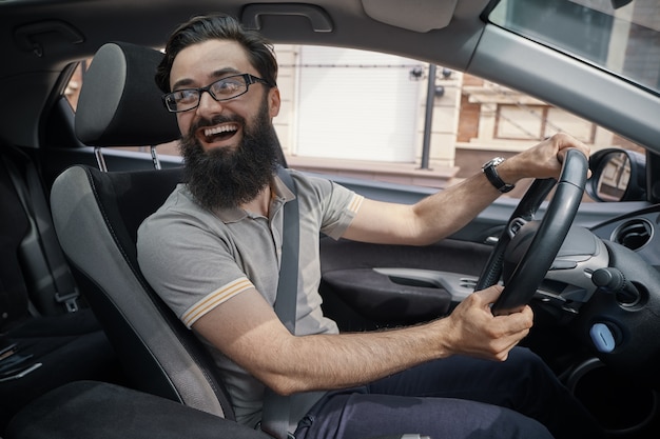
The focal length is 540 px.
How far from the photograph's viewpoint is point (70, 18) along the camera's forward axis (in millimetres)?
1876

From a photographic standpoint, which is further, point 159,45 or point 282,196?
point 159,45

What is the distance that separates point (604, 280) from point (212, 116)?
970 mm

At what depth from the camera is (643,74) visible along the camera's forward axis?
1404 millimetres

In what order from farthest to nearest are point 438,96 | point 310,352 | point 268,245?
point 438,96, point 268,245, point 310,352

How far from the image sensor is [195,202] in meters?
1.31

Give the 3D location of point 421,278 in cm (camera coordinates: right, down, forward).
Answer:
(37, 24, 221)

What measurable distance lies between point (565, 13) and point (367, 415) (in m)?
1.18

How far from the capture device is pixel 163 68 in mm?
1441

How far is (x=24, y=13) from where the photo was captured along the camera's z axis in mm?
1892

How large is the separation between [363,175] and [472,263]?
5.22 meters

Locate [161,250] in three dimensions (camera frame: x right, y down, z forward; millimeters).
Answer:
(-363, 66, 1171)

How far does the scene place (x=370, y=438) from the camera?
104 centimetres

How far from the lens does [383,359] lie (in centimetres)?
110

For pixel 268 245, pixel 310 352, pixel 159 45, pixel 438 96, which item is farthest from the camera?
pixel 438 96

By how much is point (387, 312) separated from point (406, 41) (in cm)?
103

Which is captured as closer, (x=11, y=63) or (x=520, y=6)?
(x=520, y=6)

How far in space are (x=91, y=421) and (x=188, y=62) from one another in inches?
33.7

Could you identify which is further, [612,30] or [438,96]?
[438,96]

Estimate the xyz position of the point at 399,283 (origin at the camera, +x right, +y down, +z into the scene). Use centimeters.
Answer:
(28, 26, 222)

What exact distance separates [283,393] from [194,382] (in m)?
0.21

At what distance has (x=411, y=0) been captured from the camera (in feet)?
4.57

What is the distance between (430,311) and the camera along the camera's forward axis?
2.07 meters
